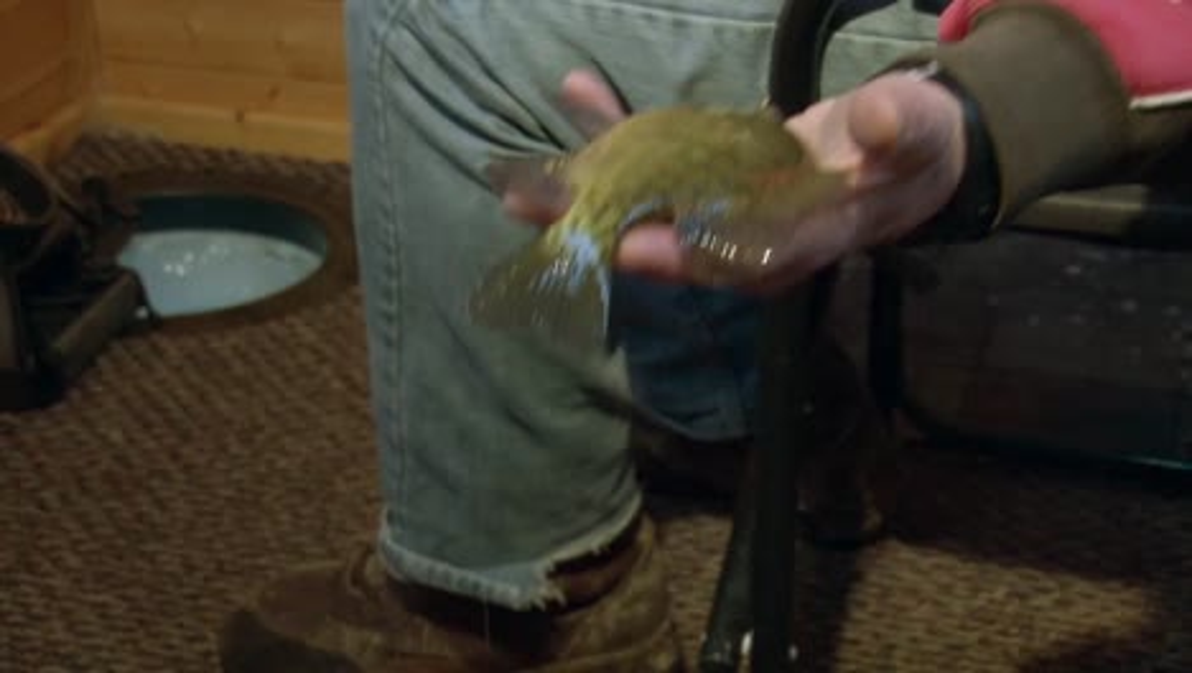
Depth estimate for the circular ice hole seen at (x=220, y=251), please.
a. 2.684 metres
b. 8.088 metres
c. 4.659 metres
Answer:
a. 2.684 metres
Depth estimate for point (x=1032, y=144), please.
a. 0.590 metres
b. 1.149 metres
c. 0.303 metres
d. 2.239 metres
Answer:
b. 1.149 metres
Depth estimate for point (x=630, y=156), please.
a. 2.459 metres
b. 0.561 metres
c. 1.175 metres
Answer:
c. 1.175 metres
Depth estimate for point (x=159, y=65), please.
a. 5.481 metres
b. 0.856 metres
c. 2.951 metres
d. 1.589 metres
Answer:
c. 2.951 metres
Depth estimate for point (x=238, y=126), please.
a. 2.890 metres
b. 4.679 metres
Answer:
a. 2.890 metres
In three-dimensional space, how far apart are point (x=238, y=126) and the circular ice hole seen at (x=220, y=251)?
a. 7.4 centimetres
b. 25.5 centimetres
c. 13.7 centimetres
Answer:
b. 25.5 centimetres
